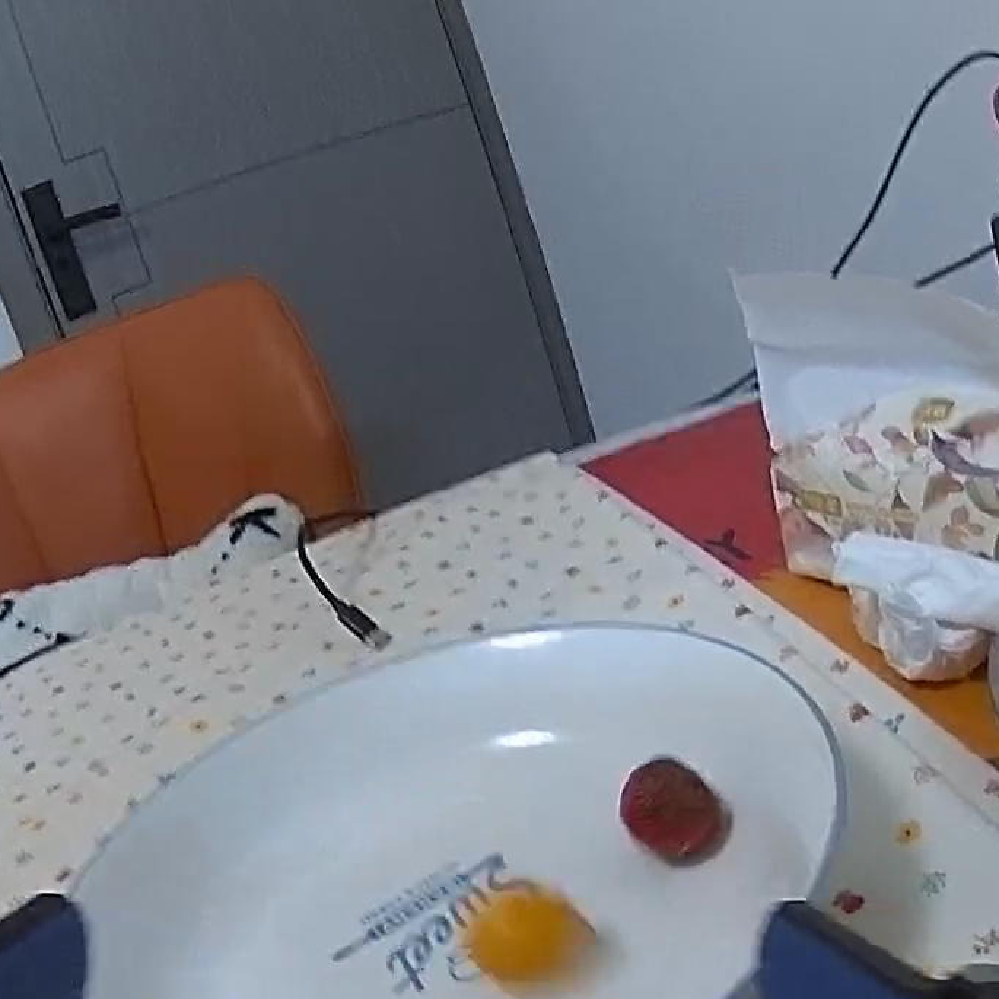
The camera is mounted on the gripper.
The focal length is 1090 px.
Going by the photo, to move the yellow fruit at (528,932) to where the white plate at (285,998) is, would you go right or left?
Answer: Left.
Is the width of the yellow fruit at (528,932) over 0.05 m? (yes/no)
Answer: No.
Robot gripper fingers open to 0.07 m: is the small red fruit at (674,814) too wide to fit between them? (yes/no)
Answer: No.
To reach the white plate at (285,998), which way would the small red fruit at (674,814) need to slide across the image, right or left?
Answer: Left.
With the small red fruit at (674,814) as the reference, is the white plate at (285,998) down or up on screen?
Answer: Down.
